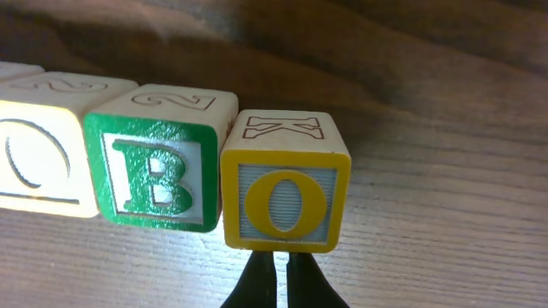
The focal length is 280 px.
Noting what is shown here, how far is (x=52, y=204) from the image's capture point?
2.77 inches

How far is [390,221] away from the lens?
0.349 ft

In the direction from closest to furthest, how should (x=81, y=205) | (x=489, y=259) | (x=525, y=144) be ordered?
1. (x=81, y=205)
2. (x=525, y=144)
3. (x=489, y=259)

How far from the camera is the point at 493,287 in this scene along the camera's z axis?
11.9 cm

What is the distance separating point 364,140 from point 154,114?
6.4 cm

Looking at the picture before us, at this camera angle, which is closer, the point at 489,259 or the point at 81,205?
the point at 81,205

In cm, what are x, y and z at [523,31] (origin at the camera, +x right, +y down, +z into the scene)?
(6.9, -3.4, 7.7)

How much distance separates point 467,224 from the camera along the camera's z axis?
106 millimetres

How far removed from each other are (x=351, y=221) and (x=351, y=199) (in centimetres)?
1.0

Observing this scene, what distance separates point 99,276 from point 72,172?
8.4 cm

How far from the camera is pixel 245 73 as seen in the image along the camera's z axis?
85 millimetres

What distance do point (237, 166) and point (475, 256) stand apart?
4.26 inches

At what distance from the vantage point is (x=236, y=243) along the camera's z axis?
0.235ft

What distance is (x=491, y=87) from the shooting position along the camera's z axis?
8.4 cm

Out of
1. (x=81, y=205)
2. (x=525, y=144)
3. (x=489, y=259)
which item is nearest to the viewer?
(x=81, y=205)

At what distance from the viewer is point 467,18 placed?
0.076 metres

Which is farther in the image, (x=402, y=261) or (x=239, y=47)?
(x=402, y=261)

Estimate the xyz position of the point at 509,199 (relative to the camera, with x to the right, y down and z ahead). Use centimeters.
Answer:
(8.4, 1.6, 10.0)

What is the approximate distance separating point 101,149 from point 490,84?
0.353ft

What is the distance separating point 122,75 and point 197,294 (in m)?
0.098

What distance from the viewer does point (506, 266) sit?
0.372 ft

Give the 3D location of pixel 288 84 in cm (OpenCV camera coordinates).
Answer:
(0.4, -2.1, 8.6)

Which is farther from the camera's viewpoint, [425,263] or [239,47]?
[425,263]
